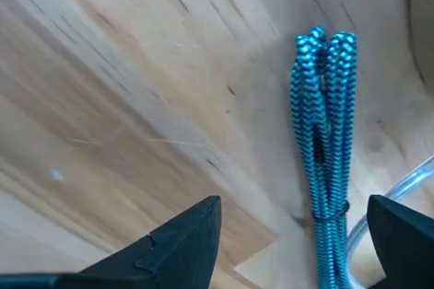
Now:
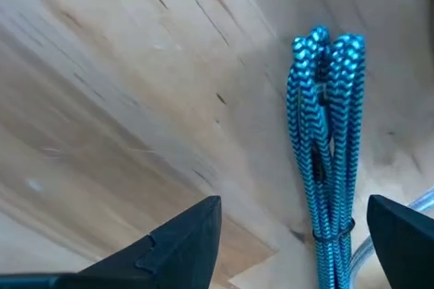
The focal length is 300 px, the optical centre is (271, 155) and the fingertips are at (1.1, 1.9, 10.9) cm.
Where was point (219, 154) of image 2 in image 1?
[228, 142]
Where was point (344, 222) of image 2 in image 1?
[340, 203]
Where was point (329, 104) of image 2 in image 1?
[327, 93]
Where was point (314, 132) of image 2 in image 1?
[316, 116]
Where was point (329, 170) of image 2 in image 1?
[328, 152]
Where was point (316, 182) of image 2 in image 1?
[316, 164]
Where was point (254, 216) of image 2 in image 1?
[258, 202]
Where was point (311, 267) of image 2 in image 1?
[310, 252]
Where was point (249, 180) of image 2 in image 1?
[254, 166]
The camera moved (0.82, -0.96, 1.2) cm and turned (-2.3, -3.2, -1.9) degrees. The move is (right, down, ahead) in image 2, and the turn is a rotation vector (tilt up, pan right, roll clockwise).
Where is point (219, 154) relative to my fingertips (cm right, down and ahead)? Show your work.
Match in image 1: (228, 142)
Lens distortion: small
With the camera's turn undone = (228, 142) rotated by (2.3, 3.2, 1.9) degrees = (246, 129)
Disparity in x = 246 - 219 = 27 px
Pixels from centre = 246 - 271 = -25 px
Depth = (focal length * move right - pixels from centre * move ahead) / disparity = (300 * 0.82 - (-25) * 1.2) / 27 = (246 - (-30)) / 27 = 276 / 27 = 10.2 cm
Right of the camera = (x - centre x) * depth / focal length = (219 - 271) * 10.2 / 300 = -1.8 cm
Down from the camera = (y - centre y) * depth / focal length = (154 - 155) * 10.2 / 300 = 0.0 cm
Offset = (right, down, depth) - fingertips = (-1.8, 0.0, 10.2) - (1.1, 1.9, 10.9) = (-2.9, -1.9, -0.7) cm
Would closing now pinch that exact spot? no
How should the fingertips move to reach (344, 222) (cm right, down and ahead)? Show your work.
Match in image 1: (340, 203)
Lens distortion: small
With the camera's turn undone = (340, 203) rotated by (2.3, 3.2, 1.9) degrees = (356, 194)
Disparity in y = 194 - 222 = -28 px
Pixels from centre = 194 - 155 = 39 px
Depth = (focal length * move down - pixels from centre * move ahead) / disparity = (300 * (-0.96) - 39 * 1.2) / (-28) = (-288 - 46.8) / (-28) = -334.8 / (-28) = 12.0 cm
Right of the camera = (x - centre x) * depth / focal length = (344 - 271) * 12.0 / 300 = 2.9 cm
Down from the camera = (y - centre y) * depth / focal length = (222 - 155) * 12.0 / 300 = 2.7 cm
Offset = (right, down, depth) - fingertips = (2.9, 2.7, 12.0) - (1.1, 1.9, 10.9) = (1.8, 0.8, 1.1) cm
Would closing now pinch that exact spot? maybe
